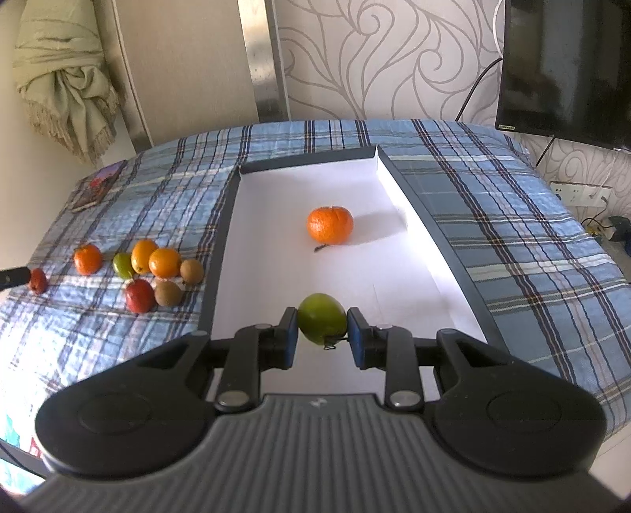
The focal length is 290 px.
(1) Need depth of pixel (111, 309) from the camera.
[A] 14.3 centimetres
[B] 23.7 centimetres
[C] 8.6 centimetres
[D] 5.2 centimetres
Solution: [B] 23.7 centimetres
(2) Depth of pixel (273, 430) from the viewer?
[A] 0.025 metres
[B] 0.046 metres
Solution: [B] 0.046 metres
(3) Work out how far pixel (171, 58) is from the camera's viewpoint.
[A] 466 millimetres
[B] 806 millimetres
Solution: [A] 466 millimetres
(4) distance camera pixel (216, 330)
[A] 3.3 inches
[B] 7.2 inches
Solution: [B] 7.2 inches
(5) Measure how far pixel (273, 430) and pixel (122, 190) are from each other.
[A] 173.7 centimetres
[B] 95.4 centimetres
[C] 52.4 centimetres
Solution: [C] 52.4 centimetres
